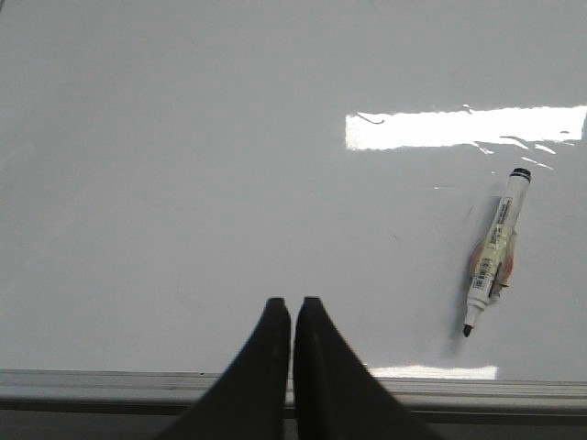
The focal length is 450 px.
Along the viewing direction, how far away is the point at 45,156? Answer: Maybe 38 centimetres.
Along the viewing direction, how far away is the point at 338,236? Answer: Maybe 36 centimetres.
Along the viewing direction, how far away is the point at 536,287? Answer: Maybe 34 centimetres.
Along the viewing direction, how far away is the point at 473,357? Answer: Maybe 32 centimetres.
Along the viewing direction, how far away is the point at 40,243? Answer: Maybe 35 centimetres.
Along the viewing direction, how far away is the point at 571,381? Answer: Maybe 32 centimetres.
